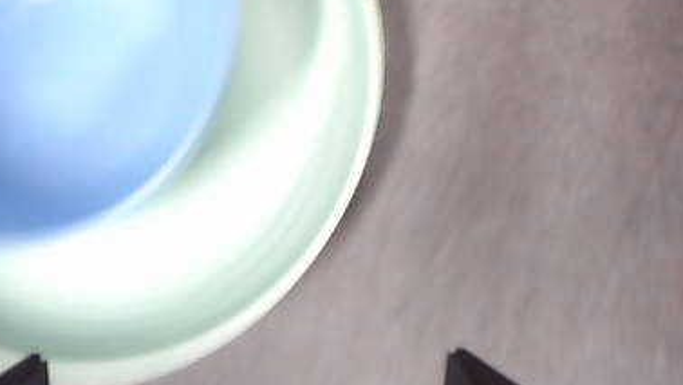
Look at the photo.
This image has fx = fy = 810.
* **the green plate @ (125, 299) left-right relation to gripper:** left
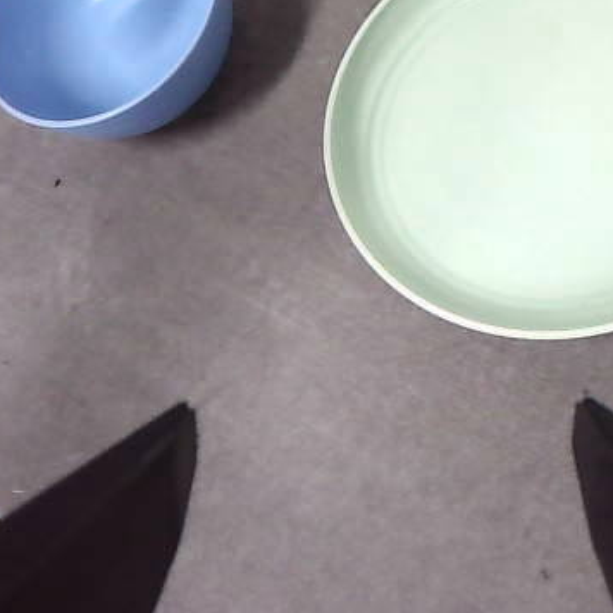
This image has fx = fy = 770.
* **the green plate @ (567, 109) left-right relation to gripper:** right
